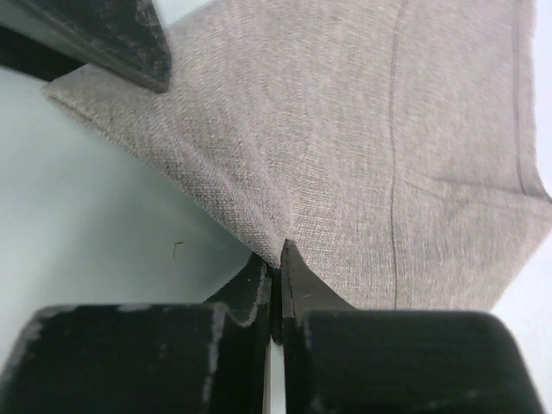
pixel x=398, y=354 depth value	3 centimetres
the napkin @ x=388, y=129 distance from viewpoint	21 centimetres
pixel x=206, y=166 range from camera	13 centimetres
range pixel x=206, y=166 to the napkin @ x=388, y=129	13 centimetres
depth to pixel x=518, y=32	28 centimetres
